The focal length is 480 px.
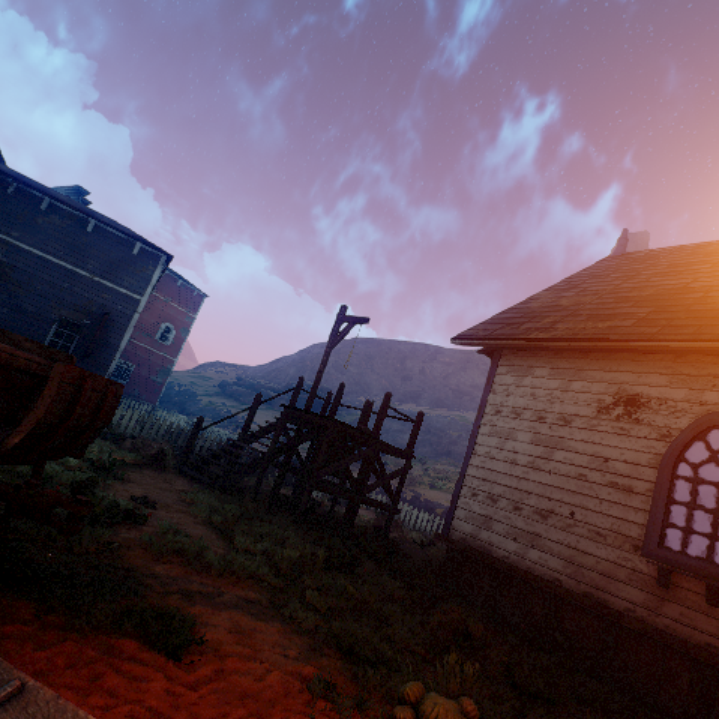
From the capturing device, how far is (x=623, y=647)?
6762 mm

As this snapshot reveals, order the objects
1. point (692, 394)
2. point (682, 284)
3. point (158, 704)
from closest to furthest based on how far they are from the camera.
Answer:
1. point (158, 704)
2. point (692, 394)
3. point (682, 284)

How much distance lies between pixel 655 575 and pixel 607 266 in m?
9.21

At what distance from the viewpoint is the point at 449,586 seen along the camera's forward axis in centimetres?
887

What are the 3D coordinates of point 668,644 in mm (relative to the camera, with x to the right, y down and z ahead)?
(3937, 3644, 6261)

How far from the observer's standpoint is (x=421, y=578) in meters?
9.15

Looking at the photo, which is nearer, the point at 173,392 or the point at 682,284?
the point at 682,284

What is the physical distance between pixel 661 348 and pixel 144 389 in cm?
3722

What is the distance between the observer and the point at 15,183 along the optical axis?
676 inches

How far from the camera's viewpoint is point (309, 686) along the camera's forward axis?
133 inches

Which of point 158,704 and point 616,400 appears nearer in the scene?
point 158,704

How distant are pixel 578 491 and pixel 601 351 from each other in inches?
97.6

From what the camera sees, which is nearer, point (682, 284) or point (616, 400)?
point (616, 400)

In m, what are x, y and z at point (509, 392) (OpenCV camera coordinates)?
(2.98, 0.66, 9.67)

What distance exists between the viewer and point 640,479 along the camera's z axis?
7.35 meters

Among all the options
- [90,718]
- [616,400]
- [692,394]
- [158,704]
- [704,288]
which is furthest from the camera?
[704,288]

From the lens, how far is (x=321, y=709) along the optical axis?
125 inches

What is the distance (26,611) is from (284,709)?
177 centimetres

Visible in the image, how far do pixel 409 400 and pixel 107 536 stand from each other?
6632cm

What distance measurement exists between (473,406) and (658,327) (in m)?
63.1

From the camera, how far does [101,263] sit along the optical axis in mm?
18551

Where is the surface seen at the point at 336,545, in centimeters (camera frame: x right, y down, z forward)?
(-36, 292, 753)

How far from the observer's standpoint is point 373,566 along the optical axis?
8.54 meters
